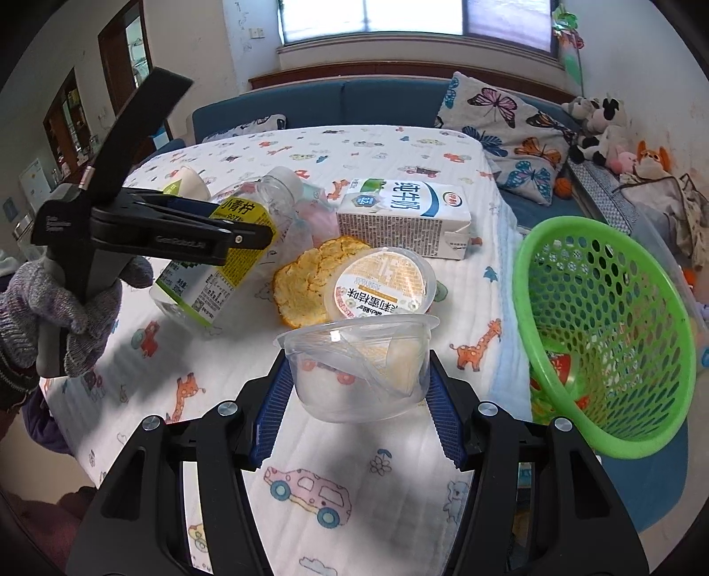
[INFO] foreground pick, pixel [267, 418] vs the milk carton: pixel [267, 418]
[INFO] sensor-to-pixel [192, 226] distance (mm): 121
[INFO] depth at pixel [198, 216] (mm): 134
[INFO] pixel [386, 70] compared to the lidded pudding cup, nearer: lidded pudding cup
